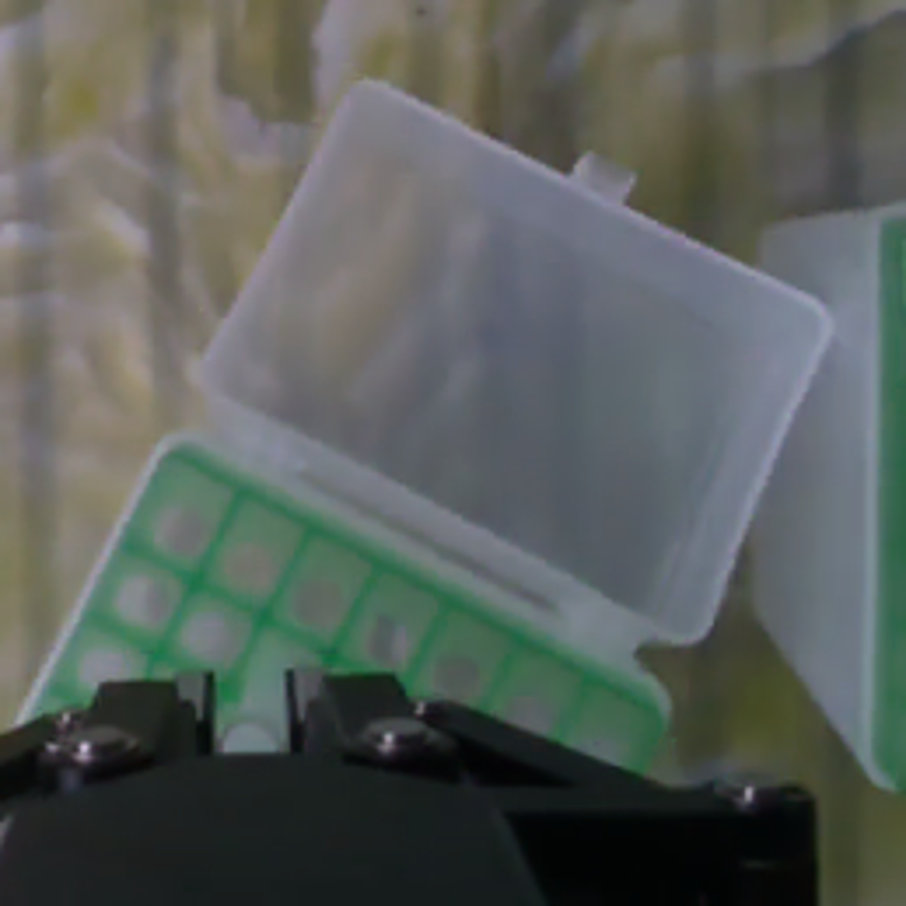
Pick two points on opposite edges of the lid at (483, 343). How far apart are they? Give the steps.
Real size: about 15.6 cm
Edge pixels: (277, 234), (756, 489)
Apparent size = sqrt((756 - 277)^2 + (489 - 234)^2) = 543 px
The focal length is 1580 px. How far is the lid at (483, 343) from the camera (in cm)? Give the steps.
Distance from the camera = focal length * real size / apparent size = 1580 * 15.6 / 543 = 45.4 cm
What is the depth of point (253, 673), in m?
0.342
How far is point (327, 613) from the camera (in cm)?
34.1
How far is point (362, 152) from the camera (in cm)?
47.0
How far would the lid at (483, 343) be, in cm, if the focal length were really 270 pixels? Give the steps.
Distance from the camera = focal length * real size / apparent size = 270 * 15.6 / 543 = 7.8 cm
